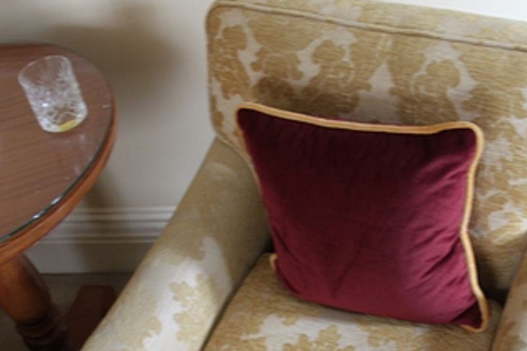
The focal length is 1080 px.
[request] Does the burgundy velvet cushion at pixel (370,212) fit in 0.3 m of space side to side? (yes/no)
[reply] no
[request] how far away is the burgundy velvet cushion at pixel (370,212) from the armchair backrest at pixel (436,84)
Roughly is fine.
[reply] About 0.2 m apart.
